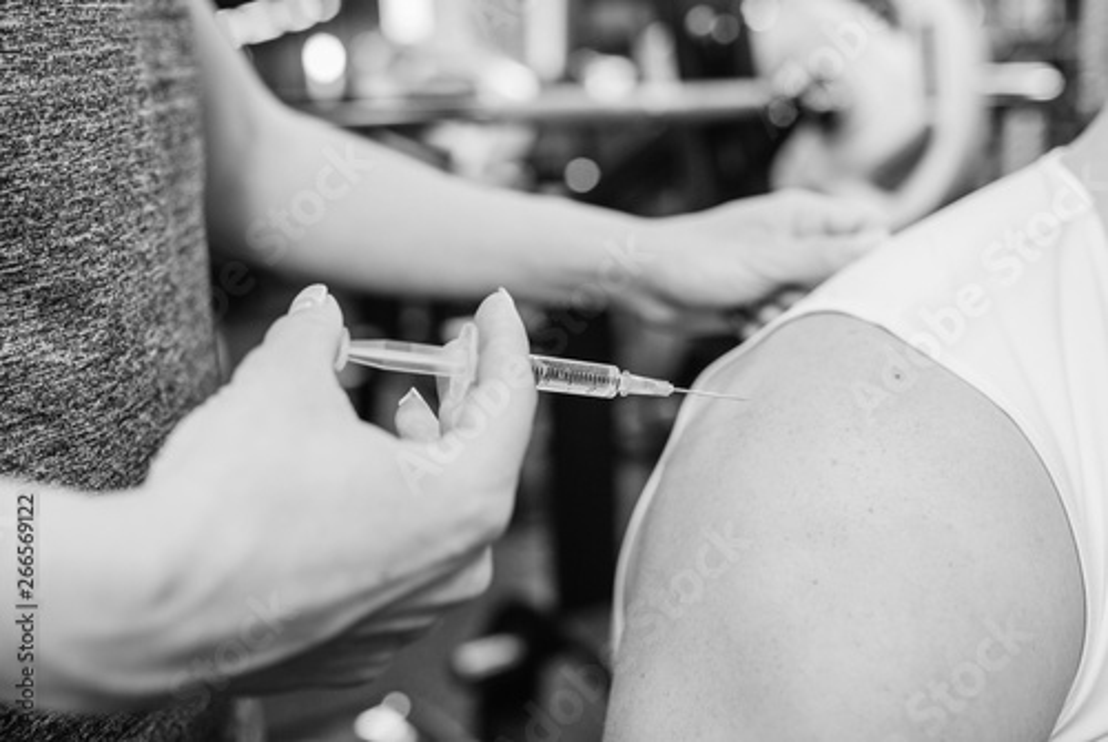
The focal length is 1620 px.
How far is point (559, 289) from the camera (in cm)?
69.6
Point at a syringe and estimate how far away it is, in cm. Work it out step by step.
Location: (539, 368)
Endpoints: (349, 351), (743, 399)
Size in pixels = sqrt((743 - 349)^2 + (399 - 351)^2) = 397 px
True size ≈ 12.3 cm
Depth = focal length * true size / size in pixels = 1620 * 12.3 / 397 = 50.2 cm
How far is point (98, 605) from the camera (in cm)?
37.7
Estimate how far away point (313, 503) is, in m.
0.394
